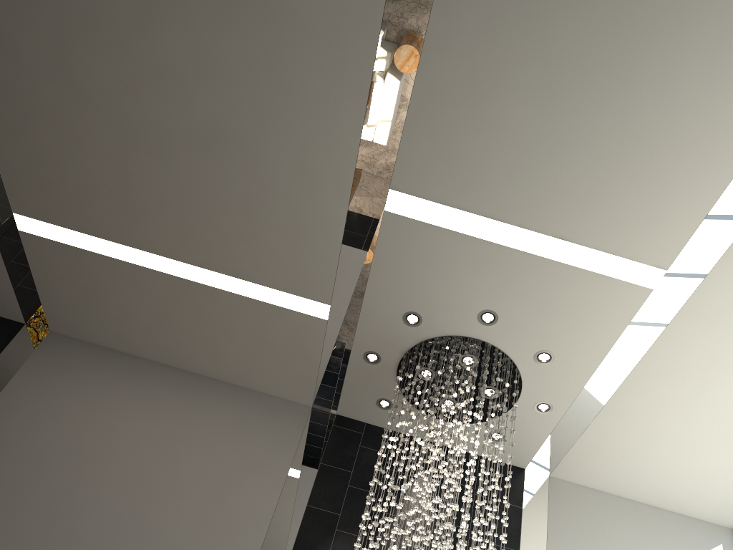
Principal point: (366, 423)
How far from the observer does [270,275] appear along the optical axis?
5.90m

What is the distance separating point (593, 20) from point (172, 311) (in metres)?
4.63

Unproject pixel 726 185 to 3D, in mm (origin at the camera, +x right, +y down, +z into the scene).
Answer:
(2549, -1687, 4374)

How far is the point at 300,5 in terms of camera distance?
13.4 ft

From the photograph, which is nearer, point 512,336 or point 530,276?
point 530,276

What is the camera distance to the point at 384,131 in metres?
4.60

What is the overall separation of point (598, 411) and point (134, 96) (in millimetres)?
5088

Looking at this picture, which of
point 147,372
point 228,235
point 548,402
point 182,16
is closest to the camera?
point 182,16

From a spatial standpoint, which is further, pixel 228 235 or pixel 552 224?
pixel 228 235

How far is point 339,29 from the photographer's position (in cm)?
414

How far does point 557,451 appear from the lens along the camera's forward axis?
6.97 metres

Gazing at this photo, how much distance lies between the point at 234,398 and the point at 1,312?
2.90 m

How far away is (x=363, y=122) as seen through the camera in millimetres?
4590

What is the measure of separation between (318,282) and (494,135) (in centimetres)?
209

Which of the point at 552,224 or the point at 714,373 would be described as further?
the point at 714,373

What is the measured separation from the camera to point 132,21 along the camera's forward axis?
4.39 metres

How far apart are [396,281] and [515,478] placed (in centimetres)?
289

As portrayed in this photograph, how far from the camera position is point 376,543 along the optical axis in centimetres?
496

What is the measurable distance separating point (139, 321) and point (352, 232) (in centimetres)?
285

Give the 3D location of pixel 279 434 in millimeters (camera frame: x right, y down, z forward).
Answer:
(-984, 124, 6985)

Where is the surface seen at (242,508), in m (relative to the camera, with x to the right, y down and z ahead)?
(-1.28, 0.88, 6.35)

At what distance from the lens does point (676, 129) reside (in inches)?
164

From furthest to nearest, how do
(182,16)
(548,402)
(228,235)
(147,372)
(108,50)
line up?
(147,372), (548,402), (228,235), (108,50), (182,16)
